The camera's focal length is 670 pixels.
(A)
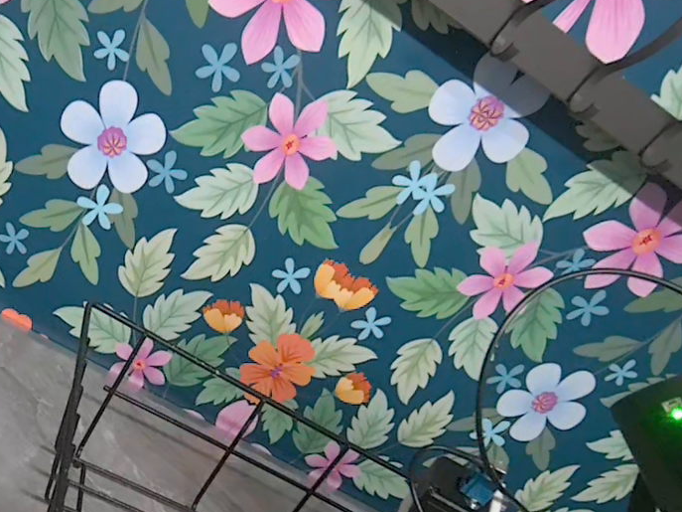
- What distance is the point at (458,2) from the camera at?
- About 548 mm
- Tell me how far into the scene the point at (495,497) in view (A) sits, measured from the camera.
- About 407 mm
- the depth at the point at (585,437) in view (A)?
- About 811 mm
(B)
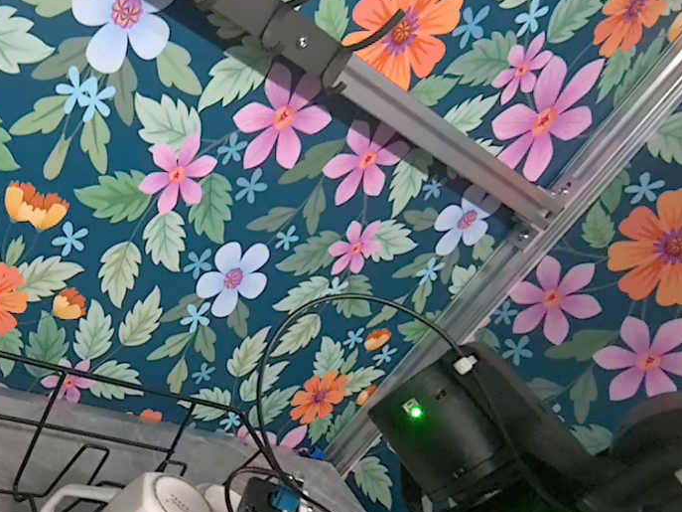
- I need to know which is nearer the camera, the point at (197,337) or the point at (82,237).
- The point at (82,237)
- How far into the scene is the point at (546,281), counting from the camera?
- About 960 mm
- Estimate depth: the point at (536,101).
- About 861 mm
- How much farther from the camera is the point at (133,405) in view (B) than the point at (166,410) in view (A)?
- 105 mm
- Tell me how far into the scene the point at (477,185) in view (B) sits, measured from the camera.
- About 851 mm
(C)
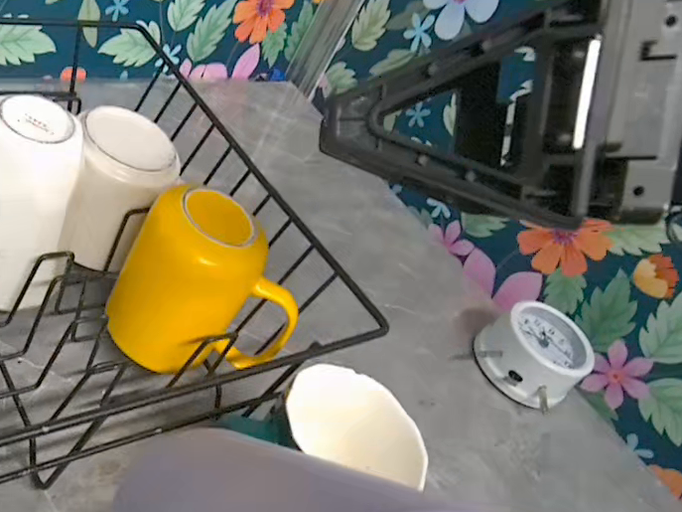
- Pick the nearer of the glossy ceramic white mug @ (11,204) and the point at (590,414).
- The glossy ceramic white mug @ (11,204)
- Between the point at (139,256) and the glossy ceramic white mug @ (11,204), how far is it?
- About 89 mm
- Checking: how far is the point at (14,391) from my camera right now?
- About 378 mm
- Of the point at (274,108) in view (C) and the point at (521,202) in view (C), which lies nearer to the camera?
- The point at (521,202) in view (C)
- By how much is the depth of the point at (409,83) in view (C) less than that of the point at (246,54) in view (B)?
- 376 mm
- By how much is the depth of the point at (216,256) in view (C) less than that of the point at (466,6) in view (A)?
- 152 mm
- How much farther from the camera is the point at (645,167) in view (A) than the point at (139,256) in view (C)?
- 226 mm
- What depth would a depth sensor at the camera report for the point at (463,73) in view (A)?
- About 613 mm
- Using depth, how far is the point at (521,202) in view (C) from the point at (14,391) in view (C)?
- About 295 mm
